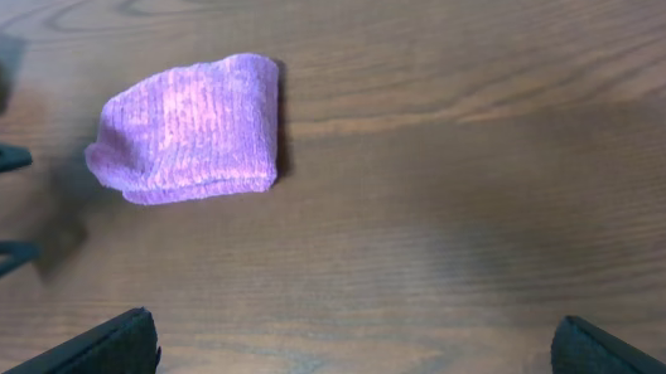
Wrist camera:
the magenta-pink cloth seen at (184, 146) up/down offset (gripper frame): Down: 3.2 cm.
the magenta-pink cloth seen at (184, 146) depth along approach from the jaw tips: 25.1 cm.
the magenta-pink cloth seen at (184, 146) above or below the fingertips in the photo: Above.
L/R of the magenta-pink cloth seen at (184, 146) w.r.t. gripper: Left.
